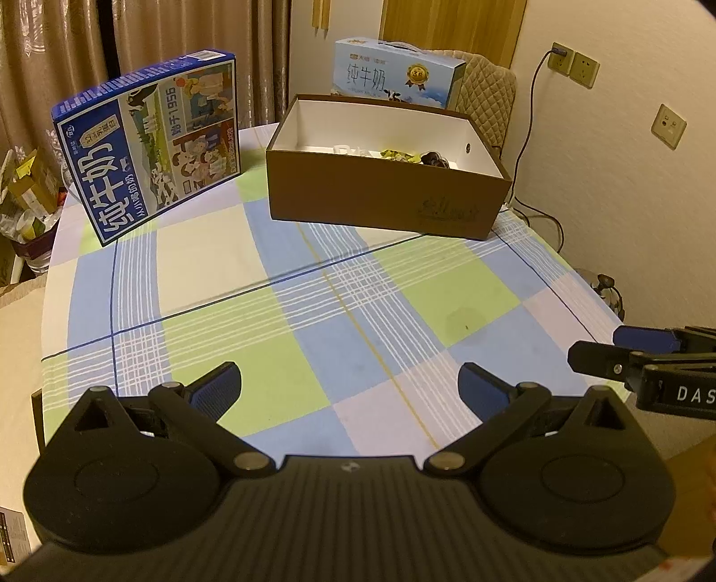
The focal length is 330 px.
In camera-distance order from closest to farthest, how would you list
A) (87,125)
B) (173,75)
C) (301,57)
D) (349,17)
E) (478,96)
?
(87,125)
(173,75)
(349,17)
(478,96)
(301,57)

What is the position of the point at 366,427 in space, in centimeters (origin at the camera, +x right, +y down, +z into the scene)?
(1.5, 13.3, 30.4)

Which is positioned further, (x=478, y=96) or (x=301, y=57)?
(x=301, y=57)

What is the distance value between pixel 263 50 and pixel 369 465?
1.496 metres

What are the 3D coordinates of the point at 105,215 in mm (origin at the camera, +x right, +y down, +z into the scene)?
(-353, -105, 381)

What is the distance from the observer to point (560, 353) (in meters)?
0.374

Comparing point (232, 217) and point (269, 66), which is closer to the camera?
point (232, 217)

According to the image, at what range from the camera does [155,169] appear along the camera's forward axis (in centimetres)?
40.6

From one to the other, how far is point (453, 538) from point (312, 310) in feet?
1.168

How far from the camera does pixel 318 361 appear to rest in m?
0.349

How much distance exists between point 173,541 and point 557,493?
0.066 meters

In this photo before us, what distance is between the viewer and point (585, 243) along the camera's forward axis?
2.760ft

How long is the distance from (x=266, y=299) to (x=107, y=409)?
0.328m

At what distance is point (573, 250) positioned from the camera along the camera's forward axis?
0.889 m

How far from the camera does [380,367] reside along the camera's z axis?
0.350 m

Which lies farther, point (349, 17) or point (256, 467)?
point (349, 17)

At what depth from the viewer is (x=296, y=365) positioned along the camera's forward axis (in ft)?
1.127

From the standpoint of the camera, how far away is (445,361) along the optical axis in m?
0.359

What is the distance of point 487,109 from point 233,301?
3.039 ft

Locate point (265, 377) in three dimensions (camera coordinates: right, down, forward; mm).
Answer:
(-88, 92, 330)

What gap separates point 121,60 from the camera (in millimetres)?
860

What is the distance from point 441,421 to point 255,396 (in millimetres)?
188

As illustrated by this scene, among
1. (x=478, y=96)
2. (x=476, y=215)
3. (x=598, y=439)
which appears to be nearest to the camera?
(x=598, y=439)
